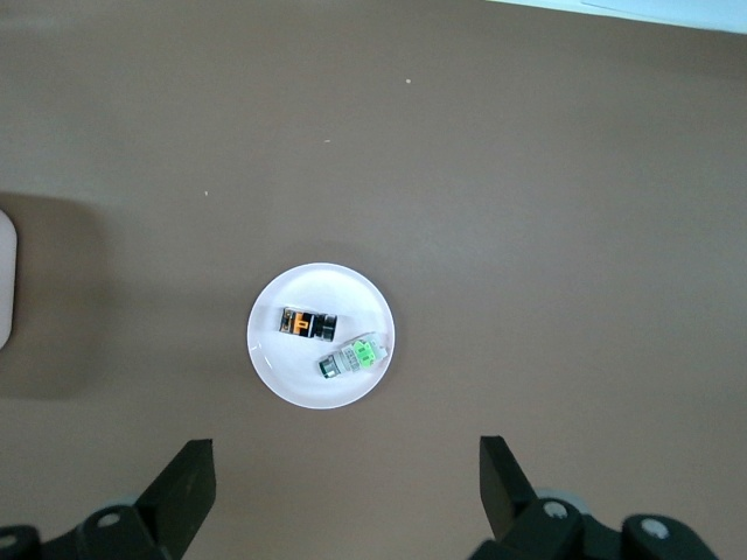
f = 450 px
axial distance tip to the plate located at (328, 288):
41 centimetres
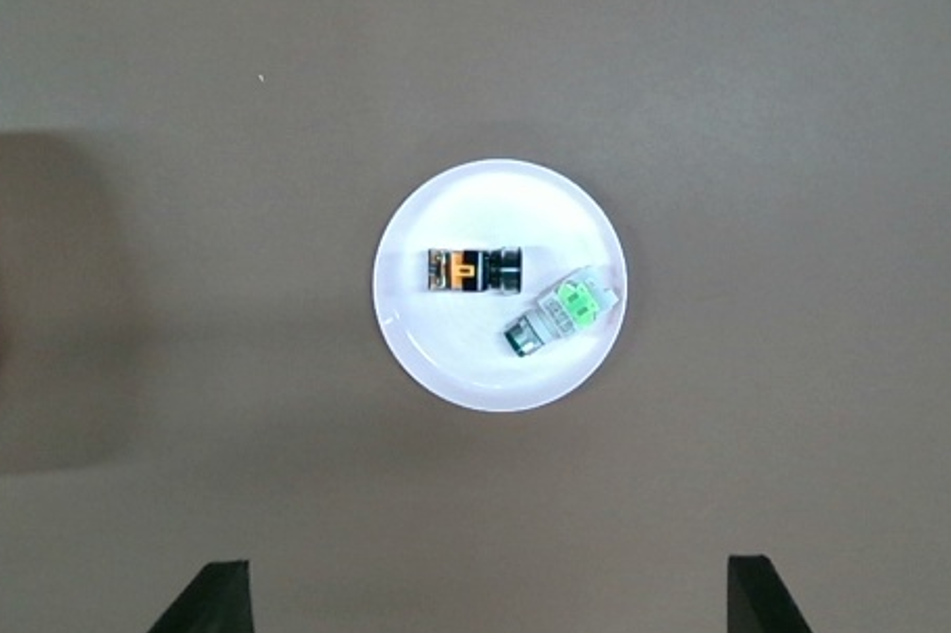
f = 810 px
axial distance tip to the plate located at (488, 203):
44 centimetres
